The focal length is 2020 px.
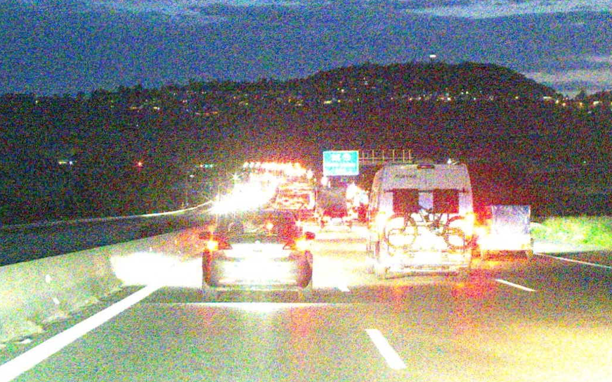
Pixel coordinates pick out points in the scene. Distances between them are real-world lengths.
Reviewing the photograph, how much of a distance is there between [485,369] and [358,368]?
1.17m

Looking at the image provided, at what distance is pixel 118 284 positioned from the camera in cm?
3442

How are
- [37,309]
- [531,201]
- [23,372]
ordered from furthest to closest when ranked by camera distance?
[531,201]
[37,309]
[23,372]

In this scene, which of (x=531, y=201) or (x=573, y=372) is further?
(x=531, y=201)

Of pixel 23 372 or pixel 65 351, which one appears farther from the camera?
pixel 65 351

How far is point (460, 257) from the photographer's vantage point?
40199mm

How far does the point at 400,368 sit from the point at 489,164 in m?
22.8

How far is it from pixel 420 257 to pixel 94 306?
11613 millimetres

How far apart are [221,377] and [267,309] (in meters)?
11.3

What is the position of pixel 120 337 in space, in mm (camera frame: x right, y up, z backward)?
(-2115, -1657, -22986)

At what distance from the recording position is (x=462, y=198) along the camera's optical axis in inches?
1624

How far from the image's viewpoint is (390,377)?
17794 mm

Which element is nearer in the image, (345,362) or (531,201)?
(345,362)

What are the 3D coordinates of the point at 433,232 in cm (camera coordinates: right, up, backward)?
(259, -83, -4113)

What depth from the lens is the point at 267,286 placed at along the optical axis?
30749mm

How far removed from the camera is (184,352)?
816 inches

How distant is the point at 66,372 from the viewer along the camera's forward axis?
18100 millimetres

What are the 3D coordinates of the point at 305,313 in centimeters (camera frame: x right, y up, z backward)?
(-1, -171, -2831)

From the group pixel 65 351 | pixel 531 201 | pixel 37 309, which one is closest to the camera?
pixel 65 351

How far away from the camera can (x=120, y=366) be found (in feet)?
62.0

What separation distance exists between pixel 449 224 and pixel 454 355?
20413 mm

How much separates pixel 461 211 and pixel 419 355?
2087 centimetres

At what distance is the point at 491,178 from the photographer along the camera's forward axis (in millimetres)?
41209
